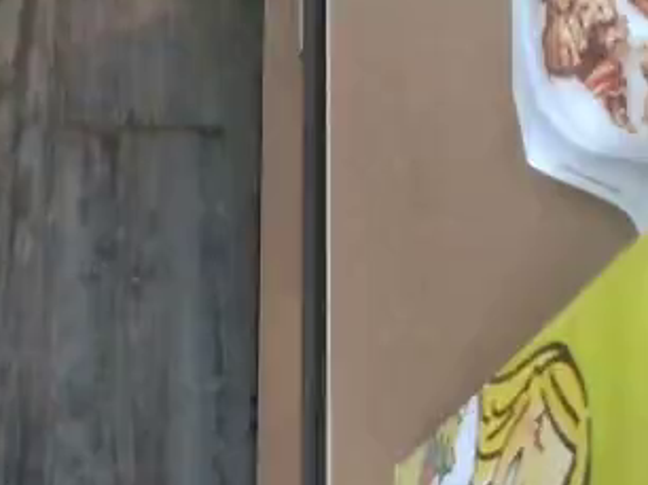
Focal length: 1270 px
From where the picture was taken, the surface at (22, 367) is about 102.0 centimeters away.
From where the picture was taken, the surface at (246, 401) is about 102.5 centimeters away.
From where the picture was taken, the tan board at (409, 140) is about 30.7 centimeters away.
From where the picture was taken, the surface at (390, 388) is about 28.5 centimeters away.
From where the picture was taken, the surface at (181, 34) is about 114.3 centimeters away.
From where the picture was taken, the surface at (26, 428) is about 100.2 centimeters away.
